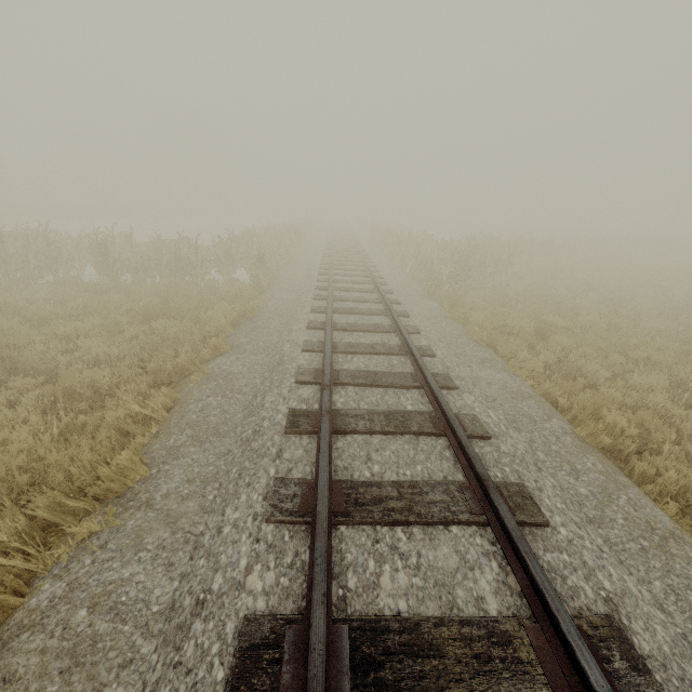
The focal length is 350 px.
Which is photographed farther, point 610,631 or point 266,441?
point 266,441

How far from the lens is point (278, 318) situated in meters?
8.54

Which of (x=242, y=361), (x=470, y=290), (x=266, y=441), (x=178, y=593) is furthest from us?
(x=470, y=290)

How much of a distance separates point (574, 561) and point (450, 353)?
4450mm

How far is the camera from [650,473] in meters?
4.52

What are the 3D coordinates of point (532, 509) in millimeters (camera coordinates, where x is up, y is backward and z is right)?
(-1506, -3182, 1715)

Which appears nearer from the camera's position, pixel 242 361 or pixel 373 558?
pixel 373 558

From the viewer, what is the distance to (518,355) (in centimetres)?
779

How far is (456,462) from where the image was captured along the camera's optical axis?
12.5ft

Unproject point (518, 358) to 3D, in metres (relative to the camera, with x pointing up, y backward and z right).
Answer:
(-0.28, -7.77, 3.87)

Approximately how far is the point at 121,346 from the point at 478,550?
6550mm

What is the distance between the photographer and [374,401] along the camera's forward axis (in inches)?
192

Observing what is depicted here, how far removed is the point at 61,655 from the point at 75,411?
3.80m

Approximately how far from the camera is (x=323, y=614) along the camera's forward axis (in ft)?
6.91

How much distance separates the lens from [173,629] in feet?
7.45

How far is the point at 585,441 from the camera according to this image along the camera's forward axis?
4688mm

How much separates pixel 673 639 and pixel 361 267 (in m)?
14.1

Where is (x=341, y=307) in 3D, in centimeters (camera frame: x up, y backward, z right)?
(100, -900, -13)

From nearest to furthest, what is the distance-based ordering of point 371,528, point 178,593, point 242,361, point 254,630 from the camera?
point 254,630 → point 178,593 → point 371,528 → point 242,361

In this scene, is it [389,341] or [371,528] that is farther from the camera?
[389,341]

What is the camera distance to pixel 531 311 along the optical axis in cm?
1084

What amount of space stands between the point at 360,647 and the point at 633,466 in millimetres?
4566
